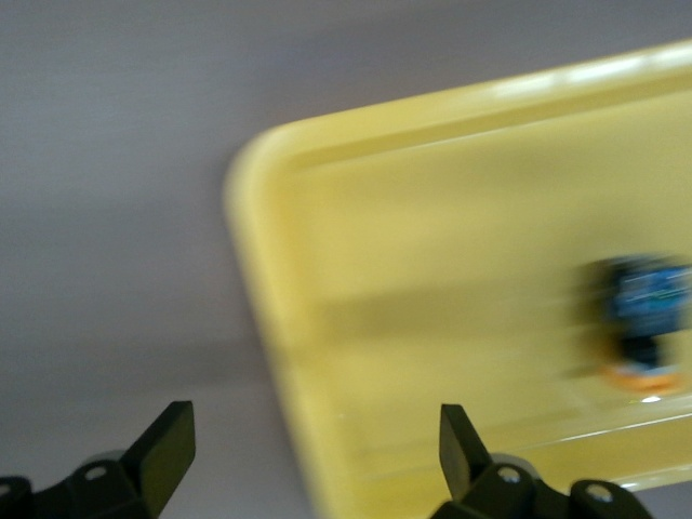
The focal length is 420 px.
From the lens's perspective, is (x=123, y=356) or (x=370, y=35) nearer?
(x=370, y=35)

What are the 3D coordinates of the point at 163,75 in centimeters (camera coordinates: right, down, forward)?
(-9.1, -9.2, 20.5)

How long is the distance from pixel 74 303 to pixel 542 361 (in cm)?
28.4

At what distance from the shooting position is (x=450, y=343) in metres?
0.257

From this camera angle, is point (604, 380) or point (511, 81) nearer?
point (511, 81)

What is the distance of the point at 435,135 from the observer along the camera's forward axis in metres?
0.216

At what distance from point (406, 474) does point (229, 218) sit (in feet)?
0.683

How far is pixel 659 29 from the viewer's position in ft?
0.695

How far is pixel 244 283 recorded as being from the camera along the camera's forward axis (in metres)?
0.239

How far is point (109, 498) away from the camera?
0.313ft

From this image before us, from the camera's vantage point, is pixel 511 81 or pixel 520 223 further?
pixel 520 223

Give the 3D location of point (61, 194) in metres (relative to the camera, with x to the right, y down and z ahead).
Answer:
(-0.152, -0.035, 0.218)

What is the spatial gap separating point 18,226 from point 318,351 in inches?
6.92

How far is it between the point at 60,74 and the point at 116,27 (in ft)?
0.119

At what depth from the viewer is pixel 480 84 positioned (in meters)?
0.192

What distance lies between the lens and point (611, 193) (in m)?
0.236

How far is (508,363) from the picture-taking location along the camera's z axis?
26.5 centimetres

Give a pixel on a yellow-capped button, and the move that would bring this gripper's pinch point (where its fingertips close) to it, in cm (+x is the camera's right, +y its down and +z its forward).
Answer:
[643, 324], offset (17.5, -2.4, 6.7)
